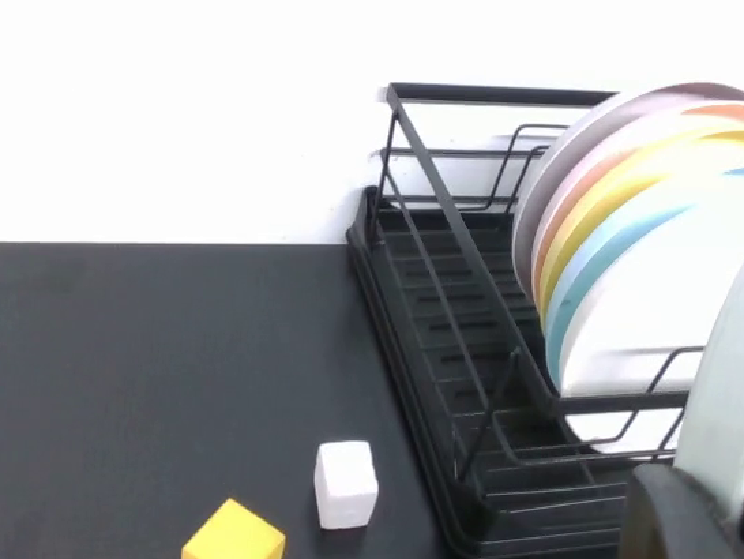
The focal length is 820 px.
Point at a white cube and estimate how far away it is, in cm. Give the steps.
Position in the image: (345, 480)
Edge pixels: (346, 442), (346, 528)
Size in the image = 528 − 442 = 86 px
True size ≈ 4.8 cm
Distance from the camera = focal length × true size ÷ size in the image = 820 × 4.8 ÷ 86 = 45.8 cm
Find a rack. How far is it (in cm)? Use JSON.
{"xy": [518, 487], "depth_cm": 50.2}
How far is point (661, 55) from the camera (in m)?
0.618
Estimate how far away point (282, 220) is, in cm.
65.3
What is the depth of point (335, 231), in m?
0.672
